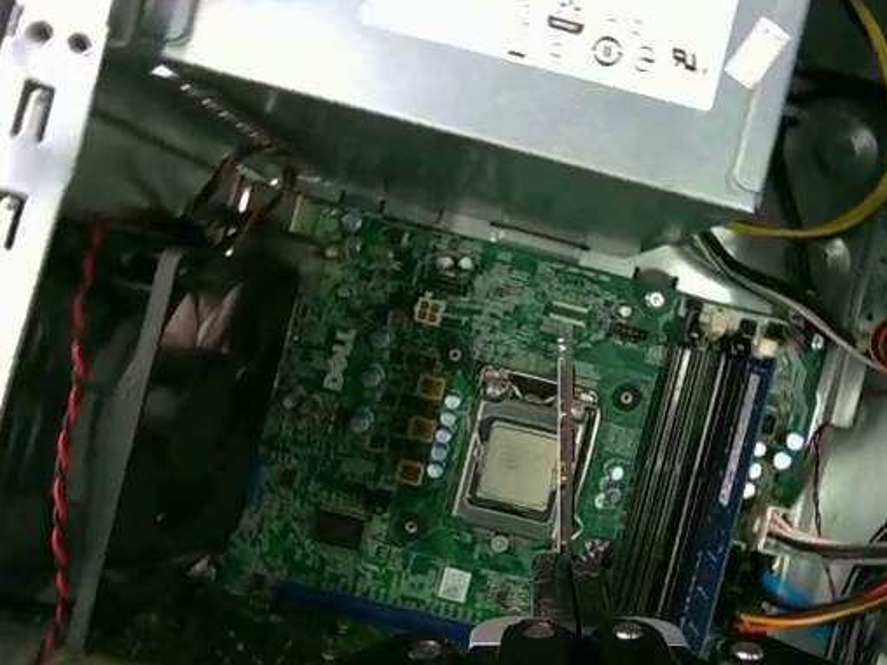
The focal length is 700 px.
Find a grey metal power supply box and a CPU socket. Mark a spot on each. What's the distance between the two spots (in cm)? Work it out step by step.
Grey metal power supply box: at (550, 60), depth ≈ 15.1 cm
CPU socket: at (507, 482), depth ≈ 28.8 cm
Difference in the image plane ≈ 12.7 cm
Depth difference = 28.8 - 15.1 = 13.7 cm
Distance = √(difference in the image plane² + depth difference²) = √(12.7² + 13.7²) = 18.7 cm
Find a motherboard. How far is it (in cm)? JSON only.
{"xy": [402, 508], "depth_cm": 29.3}
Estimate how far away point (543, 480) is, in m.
0.289
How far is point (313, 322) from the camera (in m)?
0.291
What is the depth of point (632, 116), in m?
0.152
